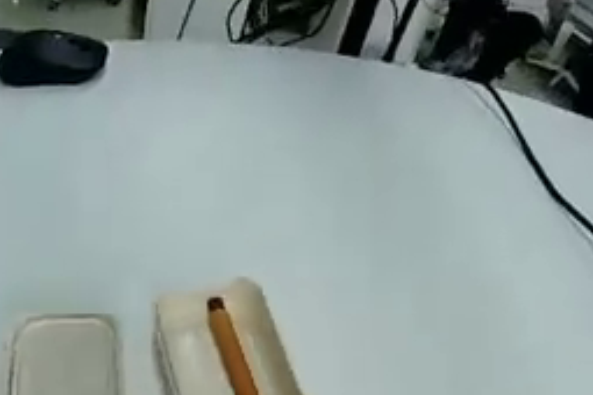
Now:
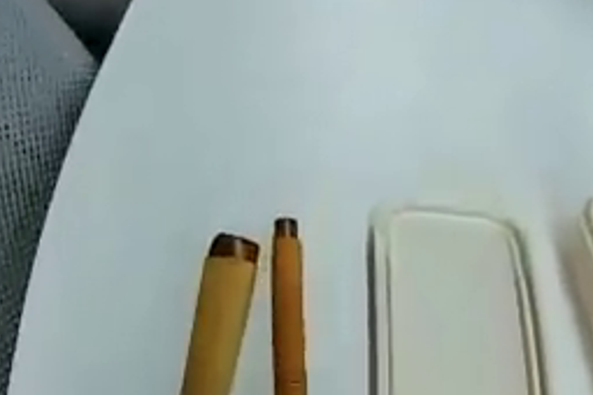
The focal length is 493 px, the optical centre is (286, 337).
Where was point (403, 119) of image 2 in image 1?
[53, 247]
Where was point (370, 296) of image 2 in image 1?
[5, 383]
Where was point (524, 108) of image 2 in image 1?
[161, 217]
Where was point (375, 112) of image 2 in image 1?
[34, 244]
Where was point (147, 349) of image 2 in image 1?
out of view
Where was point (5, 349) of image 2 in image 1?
out of view
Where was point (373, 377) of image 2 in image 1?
out of view
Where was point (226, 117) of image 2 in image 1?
out of view
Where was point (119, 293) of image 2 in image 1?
out of view
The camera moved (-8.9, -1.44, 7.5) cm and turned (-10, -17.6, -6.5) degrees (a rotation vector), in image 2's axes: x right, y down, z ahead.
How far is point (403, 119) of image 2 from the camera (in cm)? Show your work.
In image 1: (53, 247)
Lens distortion: too large to triangulate
Depth ~ 18.5 cm
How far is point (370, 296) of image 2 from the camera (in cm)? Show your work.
In image 1: (5, 383)
Lens distortion: too large to triangulate
Depth ~ 15.4 cm
